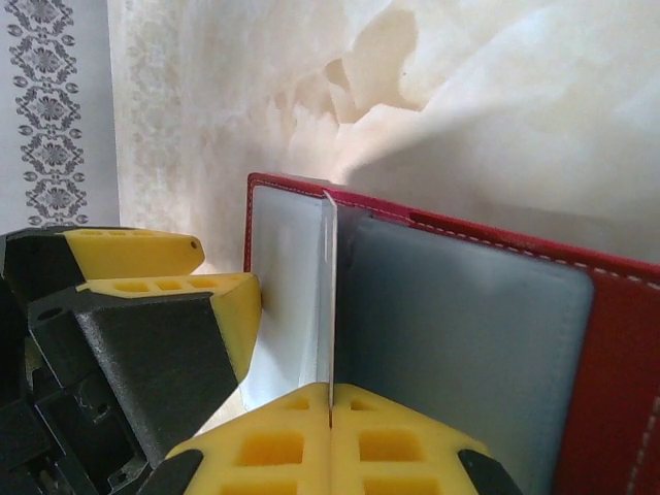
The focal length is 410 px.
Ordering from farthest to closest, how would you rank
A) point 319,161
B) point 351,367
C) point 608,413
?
point 319,161 → point 351,367 → point 608,413

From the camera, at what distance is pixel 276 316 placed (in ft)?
0.524

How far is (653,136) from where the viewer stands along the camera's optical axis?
2.43 inches

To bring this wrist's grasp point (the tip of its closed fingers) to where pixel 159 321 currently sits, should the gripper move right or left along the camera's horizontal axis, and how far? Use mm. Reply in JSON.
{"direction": "left", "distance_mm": 51}

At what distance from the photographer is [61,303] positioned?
0.114m

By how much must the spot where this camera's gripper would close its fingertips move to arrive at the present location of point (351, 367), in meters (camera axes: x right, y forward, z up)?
(0.005, 0.025, 0.002)

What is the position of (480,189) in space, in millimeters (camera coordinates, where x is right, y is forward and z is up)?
(32, 88, 14)

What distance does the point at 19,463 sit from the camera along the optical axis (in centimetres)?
11.2

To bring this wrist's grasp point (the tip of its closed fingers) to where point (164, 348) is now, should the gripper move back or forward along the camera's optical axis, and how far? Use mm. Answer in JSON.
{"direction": "forward", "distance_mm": 27}

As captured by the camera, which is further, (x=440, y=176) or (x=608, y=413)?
(x=440, y=176)

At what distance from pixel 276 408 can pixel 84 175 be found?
613mm

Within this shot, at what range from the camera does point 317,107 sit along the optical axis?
0.136m

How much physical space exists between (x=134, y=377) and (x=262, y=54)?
13.1 centimetres

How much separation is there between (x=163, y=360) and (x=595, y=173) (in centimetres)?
11.8

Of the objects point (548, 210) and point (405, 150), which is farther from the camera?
point (405, 150)

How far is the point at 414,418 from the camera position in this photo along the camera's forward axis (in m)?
0.073

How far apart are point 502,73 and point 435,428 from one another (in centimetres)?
6.9

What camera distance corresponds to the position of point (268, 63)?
0.162 m

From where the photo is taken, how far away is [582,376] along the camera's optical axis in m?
0.067

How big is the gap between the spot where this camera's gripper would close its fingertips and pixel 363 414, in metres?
0.020

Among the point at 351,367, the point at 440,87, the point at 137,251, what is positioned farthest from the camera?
the point at 137,251

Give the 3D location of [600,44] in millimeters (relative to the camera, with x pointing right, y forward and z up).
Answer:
(45, 67, 34)

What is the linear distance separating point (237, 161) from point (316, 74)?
7.5cm

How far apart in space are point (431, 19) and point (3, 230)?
63.4cm

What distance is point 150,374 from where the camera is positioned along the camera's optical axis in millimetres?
119

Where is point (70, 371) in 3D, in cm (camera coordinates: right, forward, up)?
(-7.1, 11.0, -3.3)

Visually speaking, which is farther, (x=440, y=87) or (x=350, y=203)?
(x=350, y=203)
